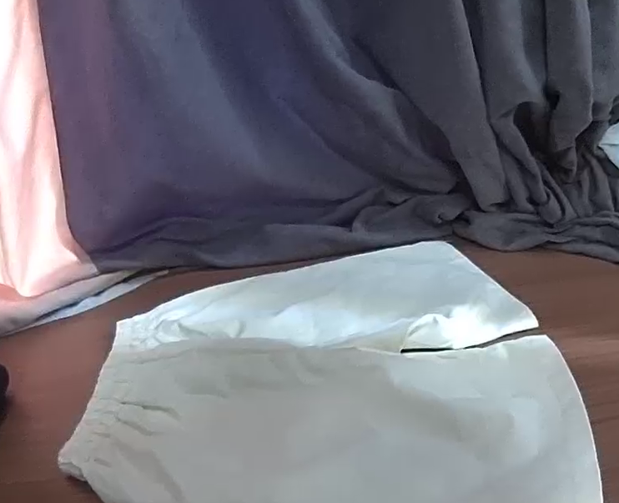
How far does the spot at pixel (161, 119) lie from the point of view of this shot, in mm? The spot at pixel (161, 119) sits about 572 millimeters away.
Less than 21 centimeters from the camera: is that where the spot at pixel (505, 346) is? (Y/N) N
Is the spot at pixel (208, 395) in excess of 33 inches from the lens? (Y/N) N
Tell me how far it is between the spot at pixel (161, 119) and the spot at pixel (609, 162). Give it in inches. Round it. ~21 inches
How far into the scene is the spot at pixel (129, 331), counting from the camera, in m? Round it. 0.55 meters or so.
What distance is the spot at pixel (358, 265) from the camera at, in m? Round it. About 0.62 meters from the camera.
